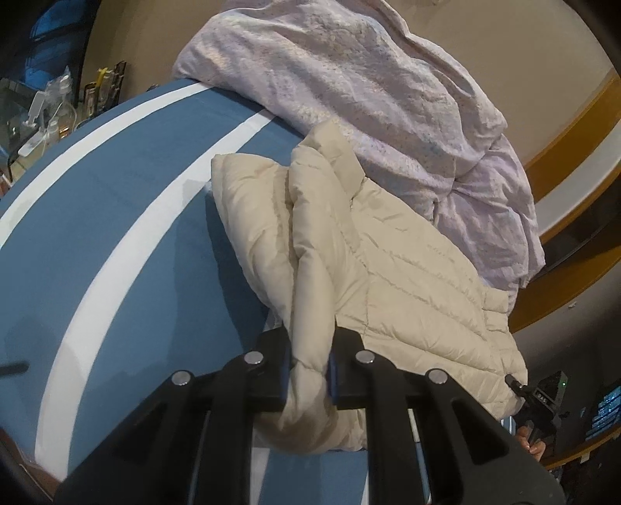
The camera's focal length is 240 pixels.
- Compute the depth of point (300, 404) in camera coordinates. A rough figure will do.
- Looks like 71 millimetres.
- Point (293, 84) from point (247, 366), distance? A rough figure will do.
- Close to 410 millimetres.
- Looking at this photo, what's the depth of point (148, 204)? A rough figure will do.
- That's 168 millimetres.
